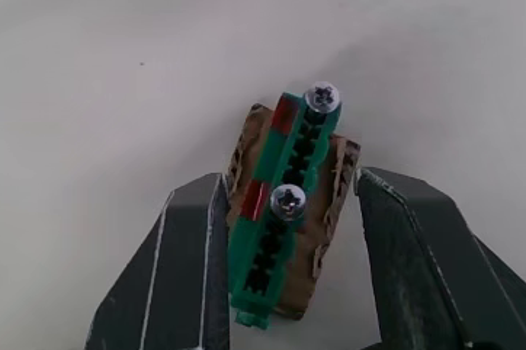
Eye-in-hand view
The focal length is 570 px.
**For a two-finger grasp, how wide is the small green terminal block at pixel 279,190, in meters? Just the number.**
0.012

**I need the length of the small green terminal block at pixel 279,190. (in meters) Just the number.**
0.051

